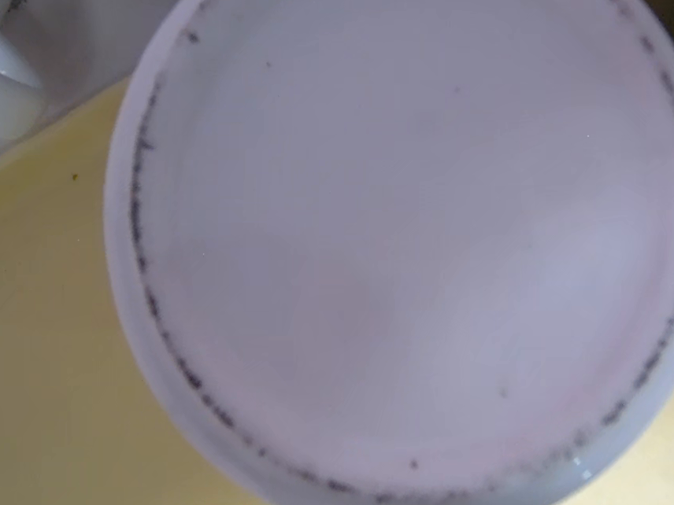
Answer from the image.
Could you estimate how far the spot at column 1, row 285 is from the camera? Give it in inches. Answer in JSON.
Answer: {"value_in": 6.6}
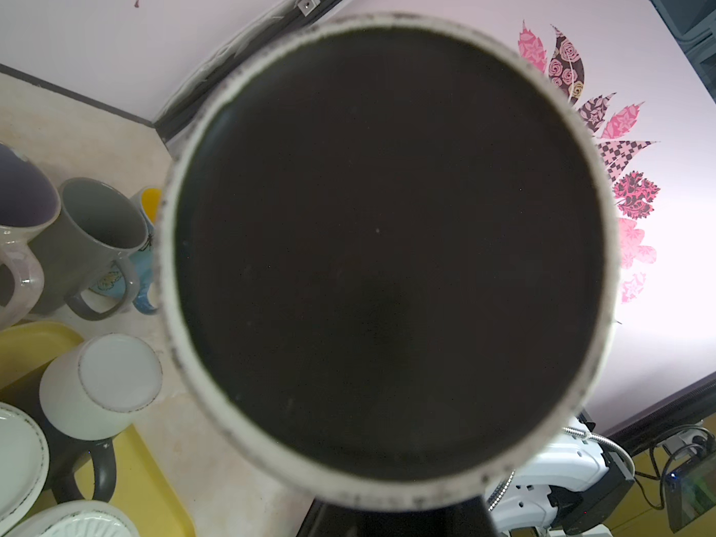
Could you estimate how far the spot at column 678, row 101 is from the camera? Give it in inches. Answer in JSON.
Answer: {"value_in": 22.4}
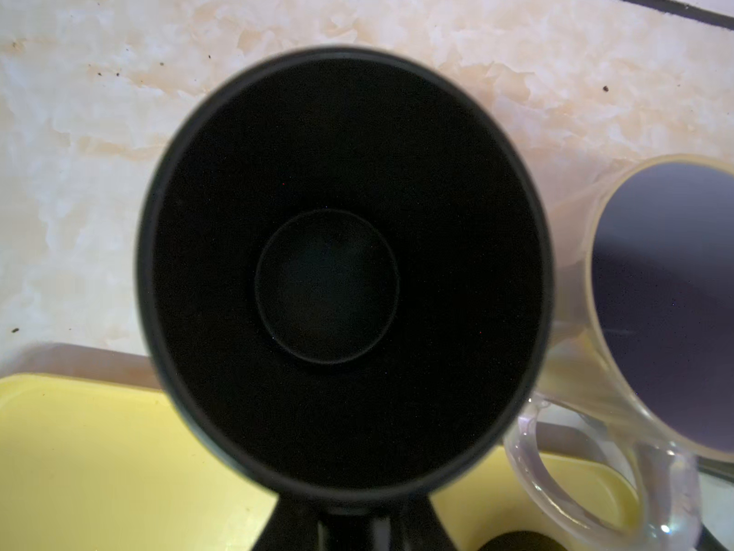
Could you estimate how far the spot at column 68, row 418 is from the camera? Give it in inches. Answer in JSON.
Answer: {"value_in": 6.4}
